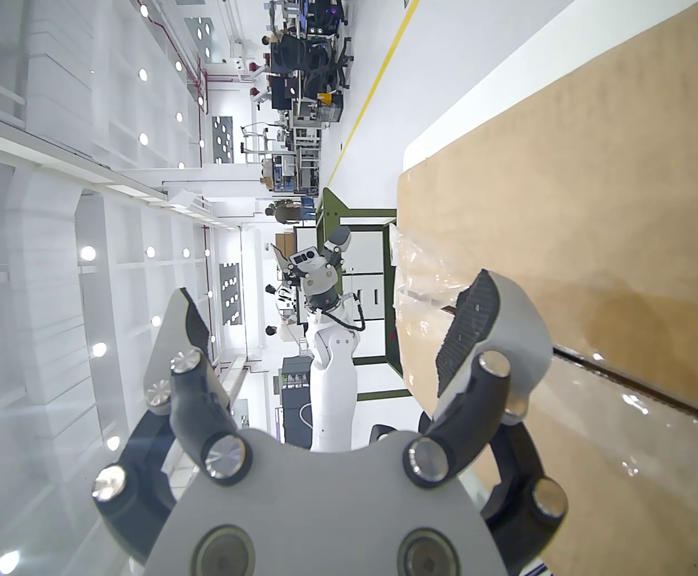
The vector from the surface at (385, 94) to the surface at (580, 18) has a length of 208 centimeters.
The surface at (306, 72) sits 294 centimeters from the camera.
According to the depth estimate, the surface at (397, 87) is 171 centimeters from the camera.
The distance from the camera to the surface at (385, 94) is 190 centimeters.
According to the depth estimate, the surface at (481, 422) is 6 centimeters from the camera.
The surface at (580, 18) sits 21 centimeters from the camera.
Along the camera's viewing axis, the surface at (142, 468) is 6 centimeters out.
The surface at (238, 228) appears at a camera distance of 590 centimeters.
